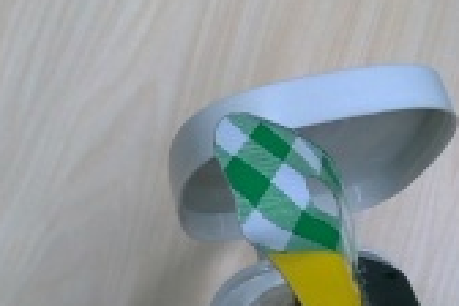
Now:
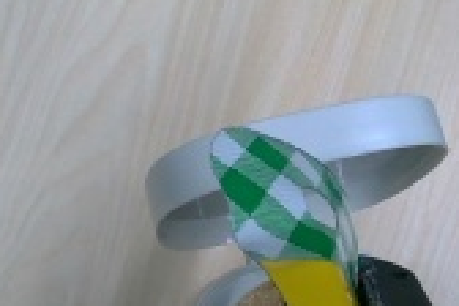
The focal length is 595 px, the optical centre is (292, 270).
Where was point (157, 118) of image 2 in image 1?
[168, 149]
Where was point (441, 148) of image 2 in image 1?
[448, 119]
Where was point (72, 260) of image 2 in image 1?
[82, 284]
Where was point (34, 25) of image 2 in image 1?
[54, 64]
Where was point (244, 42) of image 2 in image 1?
[252, 80]
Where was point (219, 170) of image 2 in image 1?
moved
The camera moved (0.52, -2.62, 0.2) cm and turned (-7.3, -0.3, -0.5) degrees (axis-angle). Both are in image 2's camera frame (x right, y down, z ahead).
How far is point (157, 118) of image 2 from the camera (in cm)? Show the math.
Same point in image 1: (168, 149)
Lens distortion: small
Without the rotation = (168, 149) rotated by (7.3, 0.3, 0.5) degrees = (168, 67)
Disparity in y = 67 - 118 = -51 px
Pixels from centre = 67 - 270 = -203 px
Depth = (focal length × move down - pixels from centre × move ahead) / disparity = (595 × (-2.62) - (-203) × 0.2) / (-51) = (-1558.9 - (-40.6)) / (-51) = -1518.3 / (-51) = 29.8 cm
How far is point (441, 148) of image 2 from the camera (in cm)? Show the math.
Same point in image 1: (448, 119)
Lens distortion: small
Without the rotation = (448, 119) rotated by (7.3, 0.3, 0.5) degrees = (460, 36)
Disparity in y = 36 - 148 = -112 px
Pixels from centre = 36 - 270 = -234 px
Depth = (focal length × move down - pixels from centre × move ahead) / disparity = (595 × (-2.62) - (-234) × 0.2) / (-112) = (-1558.9 - (-46.8)) / (-112) = -1512.1 / (-112) = 13.5 cm
